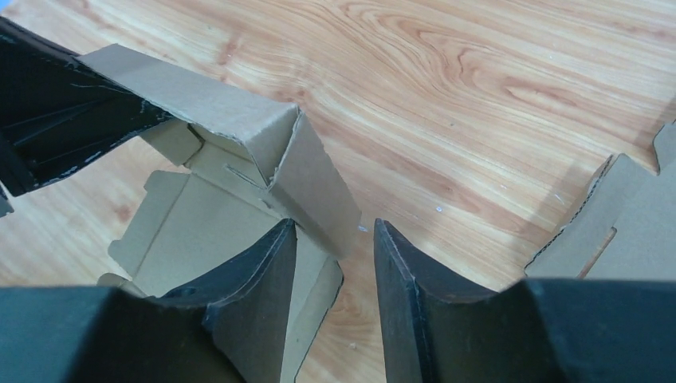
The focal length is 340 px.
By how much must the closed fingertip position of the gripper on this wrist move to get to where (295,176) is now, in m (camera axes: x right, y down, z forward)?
(-0.008, -0.022, -0.028)

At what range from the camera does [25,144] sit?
0.488 ft

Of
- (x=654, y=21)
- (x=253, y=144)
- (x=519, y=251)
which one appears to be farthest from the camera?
(x=654, y=21)

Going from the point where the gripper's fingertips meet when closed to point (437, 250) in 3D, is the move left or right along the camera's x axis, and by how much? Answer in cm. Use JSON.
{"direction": "right", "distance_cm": 7.3}

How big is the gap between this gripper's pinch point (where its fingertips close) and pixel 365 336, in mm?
102

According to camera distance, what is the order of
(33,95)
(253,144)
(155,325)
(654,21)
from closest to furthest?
(155,325) < (253,144) < (33,95) < (654,21)

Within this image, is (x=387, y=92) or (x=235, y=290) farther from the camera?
(x=387, y=92)

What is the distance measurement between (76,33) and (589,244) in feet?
1.67

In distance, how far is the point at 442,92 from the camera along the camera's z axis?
0.26m

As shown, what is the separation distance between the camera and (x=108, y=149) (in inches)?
6.99

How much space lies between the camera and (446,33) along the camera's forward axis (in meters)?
0.28

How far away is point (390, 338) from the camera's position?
102 mm

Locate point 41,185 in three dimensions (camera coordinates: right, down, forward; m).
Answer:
(-0.135, -0.002, 0.156)

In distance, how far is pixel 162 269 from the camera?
0.22 meters

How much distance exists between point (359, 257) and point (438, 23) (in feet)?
0.66

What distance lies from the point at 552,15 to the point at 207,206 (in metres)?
0.29

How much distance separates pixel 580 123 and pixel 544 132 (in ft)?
0.08

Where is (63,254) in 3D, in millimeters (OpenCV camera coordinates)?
(-224, 54, 280)

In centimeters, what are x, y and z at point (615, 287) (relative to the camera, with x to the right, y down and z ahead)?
(2.8, 1.0, 3.3)

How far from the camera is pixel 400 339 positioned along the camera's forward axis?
86mm

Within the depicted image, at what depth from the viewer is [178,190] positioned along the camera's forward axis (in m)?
0.23

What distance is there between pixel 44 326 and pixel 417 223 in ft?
0.71

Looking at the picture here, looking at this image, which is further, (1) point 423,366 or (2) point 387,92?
(2) point 387,92

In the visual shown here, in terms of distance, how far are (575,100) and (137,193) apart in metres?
0.34

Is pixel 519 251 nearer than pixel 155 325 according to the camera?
No

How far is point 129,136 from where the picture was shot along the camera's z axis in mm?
187

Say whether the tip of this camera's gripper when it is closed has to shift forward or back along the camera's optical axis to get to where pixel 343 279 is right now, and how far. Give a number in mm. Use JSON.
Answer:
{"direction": "forward", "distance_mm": 78}
